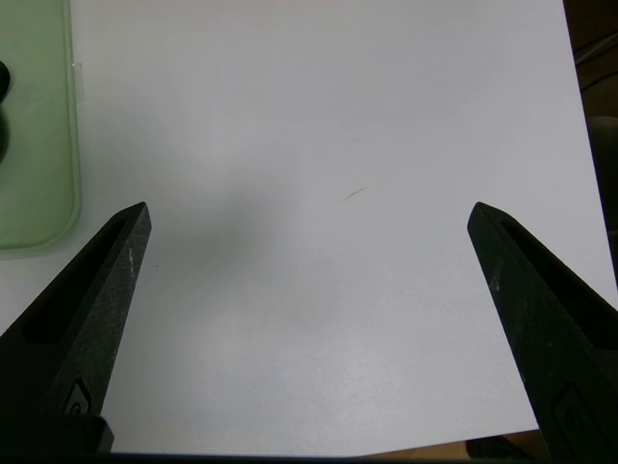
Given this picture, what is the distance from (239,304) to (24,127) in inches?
7.99

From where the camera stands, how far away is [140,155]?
0.977 ft

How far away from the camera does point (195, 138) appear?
0.306 m

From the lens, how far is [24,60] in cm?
29.2

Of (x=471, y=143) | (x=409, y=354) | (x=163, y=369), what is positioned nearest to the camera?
(x=163, y=369)

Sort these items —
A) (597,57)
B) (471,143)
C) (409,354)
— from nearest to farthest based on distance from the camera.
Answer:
(409,354)
(471,143)
(597,57)

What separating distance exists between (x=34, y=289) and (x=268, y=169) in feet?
0.612

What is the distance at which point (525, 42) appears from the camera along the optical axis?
1.190 feet

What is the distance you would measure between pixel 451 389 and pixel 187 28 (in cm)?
33.7

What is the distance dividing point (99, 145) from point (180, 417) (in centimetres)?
20.2

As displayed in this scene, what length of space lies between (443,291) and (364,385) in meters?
0.091

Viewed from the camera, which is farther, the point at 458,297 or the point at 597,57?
the point at 597,57

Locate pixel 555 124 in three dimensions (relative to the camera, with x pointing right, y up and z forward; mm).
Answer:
(199, 87, 356)

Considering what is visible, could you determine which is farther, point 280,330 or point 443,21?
point 443,21

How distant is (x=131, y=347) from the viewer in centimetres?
28.0

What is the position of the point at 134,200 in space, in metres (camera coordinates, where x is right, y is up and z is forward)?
(-0.126, 0.023, 0.292)

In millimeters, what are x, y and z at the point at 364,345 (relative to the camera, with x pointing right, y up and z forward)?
(40, -82, 307)

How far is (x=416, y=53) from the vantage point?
34.5 centimetres

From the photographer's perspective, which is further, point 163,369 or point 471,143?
point 471,143

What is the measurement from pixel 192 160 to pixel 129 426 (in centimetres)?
19.1

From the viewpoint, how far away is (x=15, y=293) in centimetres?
27.1

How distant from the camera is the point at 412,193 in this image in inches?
12.92

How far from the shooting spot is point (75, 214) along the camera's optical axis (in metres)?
0.283
